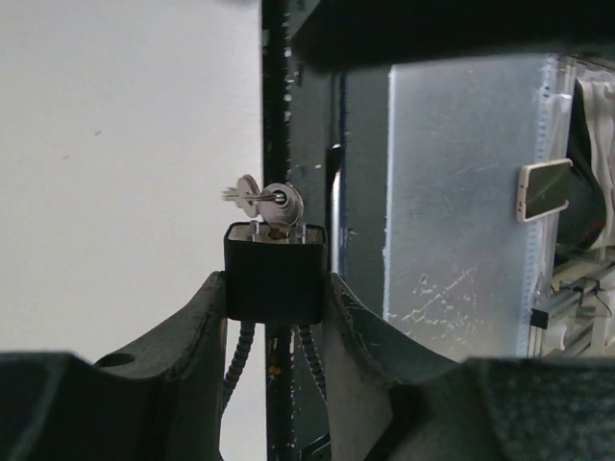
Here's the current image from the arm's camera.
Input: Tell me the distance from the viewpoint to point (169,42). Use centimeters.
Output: Around 25.3 cm
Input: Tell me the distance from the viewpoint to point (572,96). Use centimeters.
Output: Around 67.4 cm
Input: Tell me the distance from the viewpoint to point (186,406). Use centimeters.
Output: Around 7.2 cm
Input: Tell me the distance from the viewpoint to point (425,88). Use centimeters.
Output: Around 42.5 cm
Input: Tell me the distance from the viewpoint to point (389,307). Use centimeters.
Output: Around 43.7 cm
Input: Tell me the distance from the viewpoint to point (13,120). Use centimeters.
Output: Around 20.5 cm
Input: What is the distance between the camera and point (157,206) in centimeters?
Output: Around 26.3 cm
